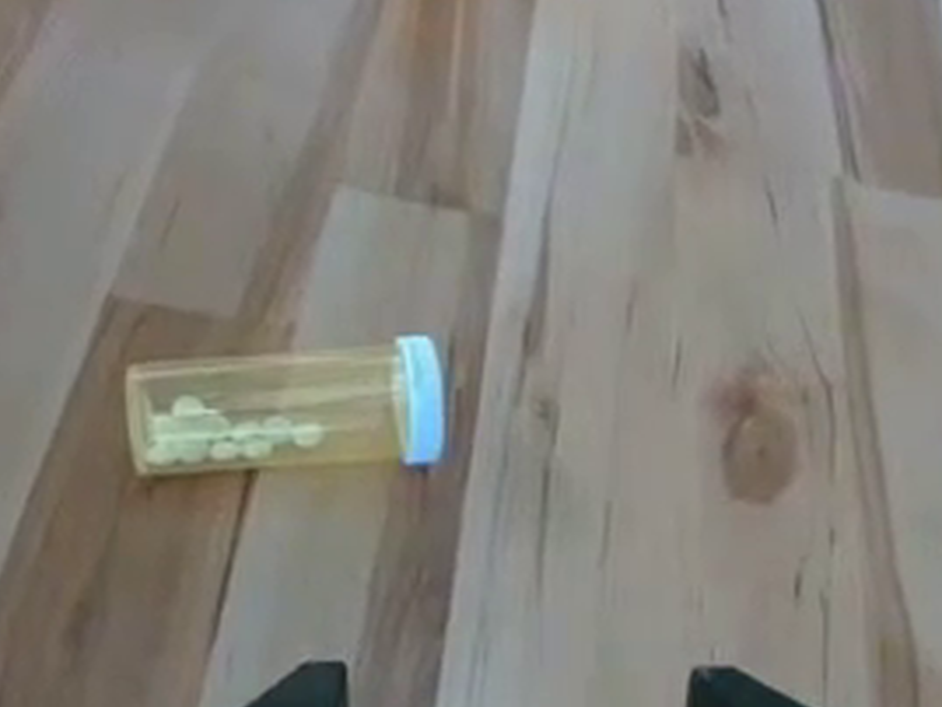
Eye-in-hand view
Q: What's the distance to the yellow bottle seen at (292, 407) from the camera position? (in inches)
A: 9.8 inches
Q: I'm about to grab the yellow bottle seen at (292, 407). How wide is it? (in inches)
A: 1.0 inches
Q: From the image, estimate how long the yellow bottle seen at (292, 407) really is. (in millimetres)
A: 66 millimetres
